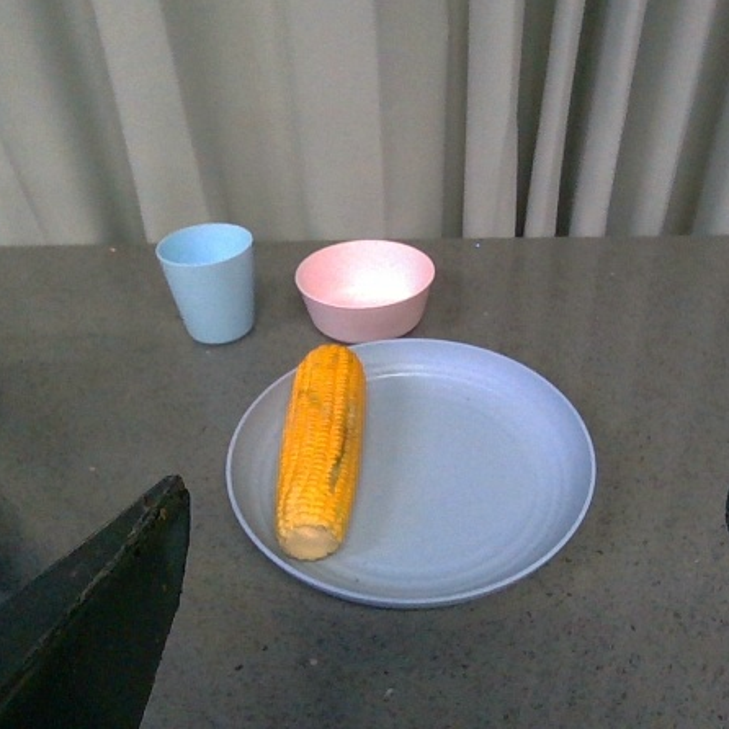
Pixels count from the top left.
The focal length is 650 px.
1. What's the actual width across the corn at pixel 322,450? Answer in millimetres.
46mm
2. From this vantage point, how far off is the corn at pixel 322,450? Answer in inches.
14.7in
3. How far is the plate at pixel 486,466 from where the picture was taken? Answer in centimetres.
41.7cm
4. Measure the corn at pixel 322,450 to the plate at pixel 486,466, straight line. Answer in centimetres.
11.0cm
